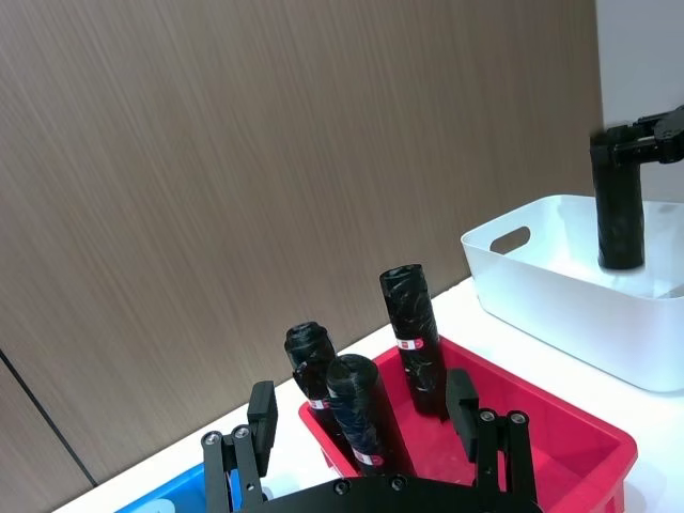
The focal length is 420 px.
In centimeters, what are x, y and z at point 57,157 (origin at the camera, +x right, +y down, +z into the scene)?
(-30.3, -9.8, 44.1)

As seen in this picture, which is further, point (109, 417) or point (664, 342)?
point (109, 417)

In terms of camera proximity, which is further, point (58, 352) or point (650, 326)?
point (58, 352)

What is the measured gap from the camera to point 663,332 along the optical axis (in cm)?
35.7

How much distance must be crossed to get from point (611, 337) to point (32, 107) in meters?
0.620

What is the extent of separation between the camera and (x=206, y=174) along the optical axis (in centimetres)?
50.8

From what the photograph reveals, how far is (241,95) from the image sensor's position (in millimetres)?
511

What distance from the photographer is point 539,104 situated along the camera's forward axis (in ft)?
2.351

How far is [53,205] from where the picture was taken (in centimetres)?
44.5

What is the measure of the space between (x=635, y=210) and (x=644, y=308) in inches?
4.63

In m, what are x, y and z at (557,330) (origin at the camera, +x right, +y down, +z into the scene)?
(0.240, 0.090, 0.471)

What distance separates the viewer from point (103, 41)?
0.443 metres

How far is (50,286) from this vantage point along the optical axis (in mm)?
453

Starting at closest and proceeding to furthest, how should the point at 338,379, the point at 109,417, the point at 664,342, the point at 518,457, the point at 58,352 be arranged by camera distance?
1. the point at 518,457
2. the point at 338,379
3. the point at 664,342
4. the point at 58,352
5. the point at 109,417

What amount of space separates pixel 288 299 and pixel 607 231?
0.389m

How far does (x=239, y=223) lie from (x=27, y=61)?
0.268 metres

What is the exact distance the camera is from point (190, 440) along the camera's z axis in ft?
1.747

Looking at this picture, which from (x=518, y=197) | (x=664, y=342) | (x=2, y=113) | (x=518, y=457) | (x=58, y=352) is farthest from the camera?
(x=518, y=197)

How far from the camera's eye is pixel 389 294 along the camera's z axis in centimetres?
42.2

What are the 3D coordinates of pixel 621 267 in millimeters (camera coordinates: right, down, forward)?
(297, 18, 446)

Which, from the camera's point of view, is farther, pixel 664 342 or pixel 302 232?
pixel 302 232

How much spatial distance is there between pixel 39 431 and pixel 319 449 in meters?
0.312

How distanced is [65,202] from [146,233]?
8.6 cm
